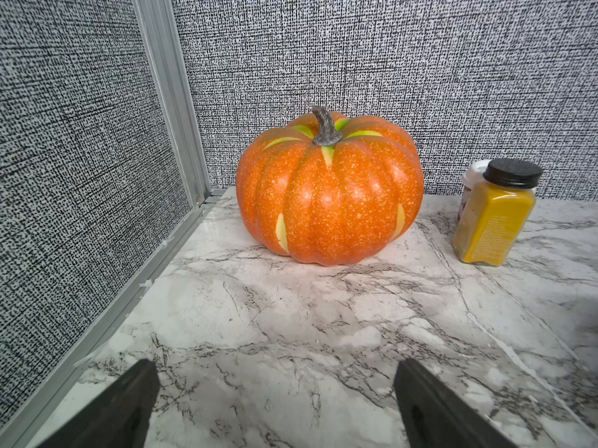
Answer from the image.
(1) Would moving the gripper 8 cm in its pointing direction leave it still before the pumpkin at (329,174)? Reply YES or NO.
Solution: YES
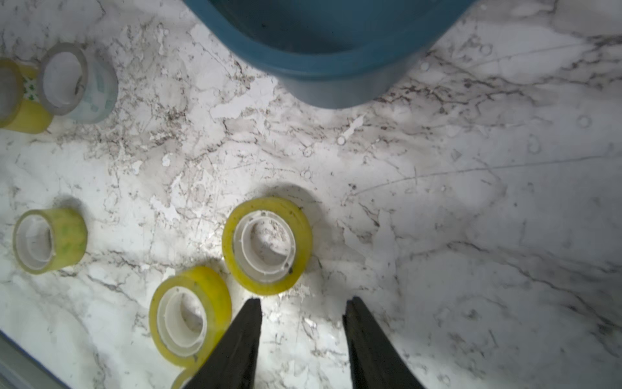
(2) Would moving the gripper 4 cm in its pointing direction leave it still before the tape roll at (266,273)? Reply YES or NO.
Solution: NO
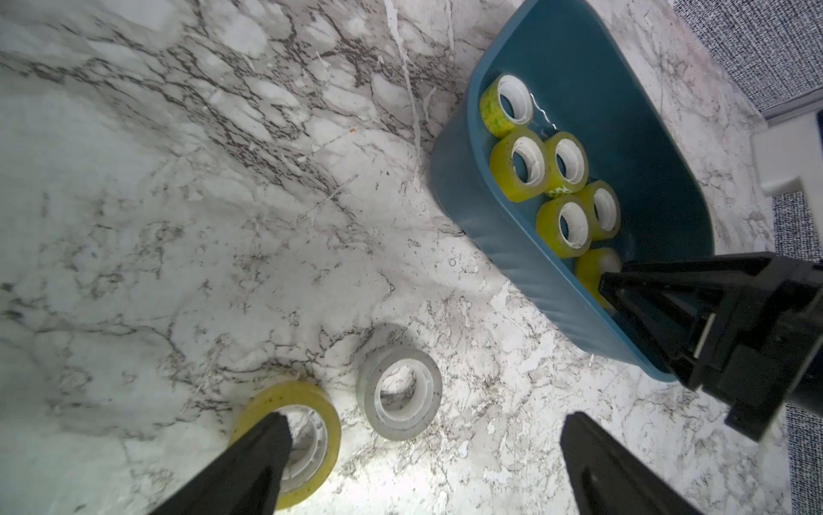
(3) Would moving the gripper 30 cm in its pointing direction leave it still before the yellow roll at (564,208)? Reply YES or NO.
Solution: NO
